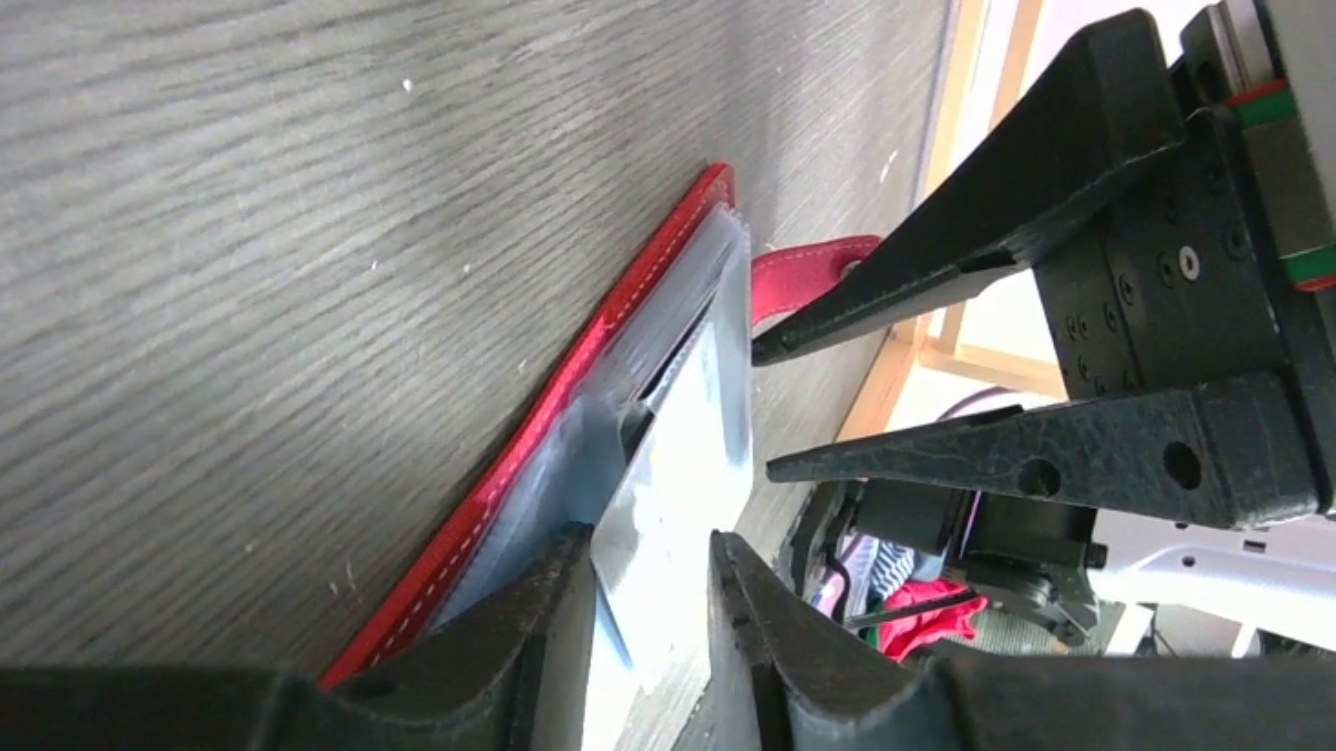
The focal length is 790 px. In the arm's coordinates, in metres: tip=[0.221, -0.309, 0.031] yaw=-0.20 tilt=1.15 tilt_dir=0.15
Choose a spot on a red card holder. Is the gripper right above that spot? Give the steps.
Red card holder: pixel (797, 272)
Spot straight below the gripper: (614, 527)
Error right in the picture ≈ 0.106 m
Error up in the picture ≈ 0.016 m
Picture right, in the arm's axes = (cos(yaw), sin(yaw)) = (cos(-0.20), sin(-0.20)) = (0.980, -0.199)
Picture up, in the arm's axes = (-sin(yaw), cos(yaw)) = (0.199, 0.980)
Move = error right × picture right + error up × picture up = 0.106 × (0.980, -0.199) + 0.016 × (0.199, 0.980) = (0.107, -0.005) m
New position = tip + move = (0.221, -0.309) + (0.107, -0.005) = (0.328, -0.314) m
Length of the move = √(0.107² + (-0.005)²) = 0.107 m
Lined up (within 0.02 m)? 0.107 ≥ 0.02, so no
